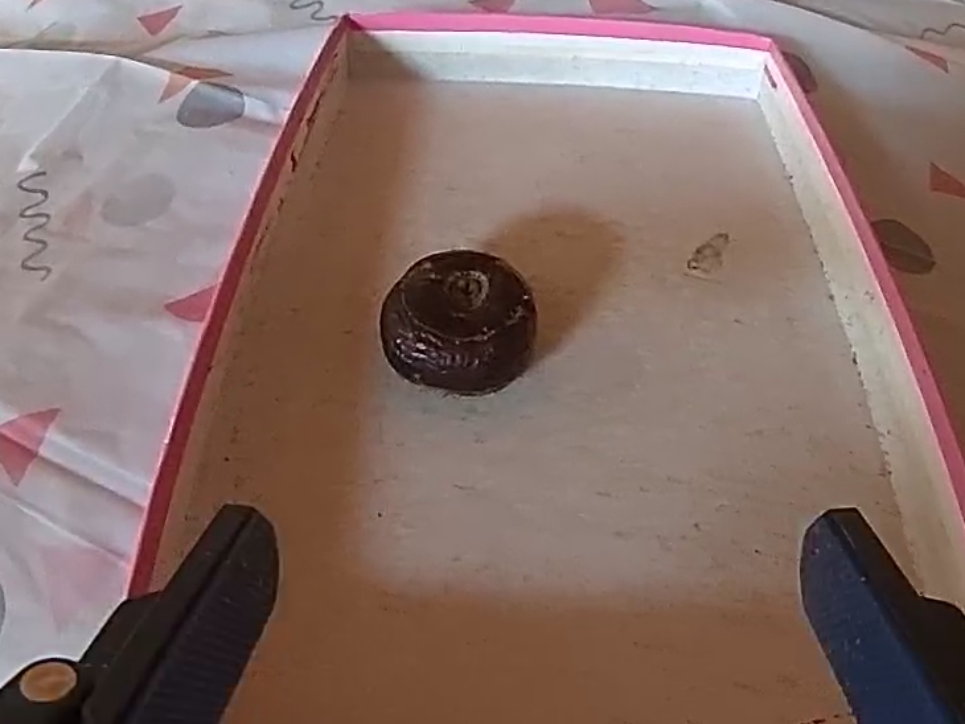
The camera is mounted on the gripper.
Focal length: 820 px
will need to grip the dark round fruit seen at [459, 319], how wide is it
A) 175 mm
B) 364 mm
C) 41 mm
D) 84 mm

C

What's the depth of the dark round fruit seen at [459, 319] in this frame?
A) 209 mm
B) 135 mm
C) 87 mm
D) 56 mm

A

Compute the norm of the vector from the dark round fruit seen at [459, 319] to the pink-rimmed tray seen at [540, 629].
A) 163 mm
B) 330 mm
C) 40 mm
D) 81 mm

D

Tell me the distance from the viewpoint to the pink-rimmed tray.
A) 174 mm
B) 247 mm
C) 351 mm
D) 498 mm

A

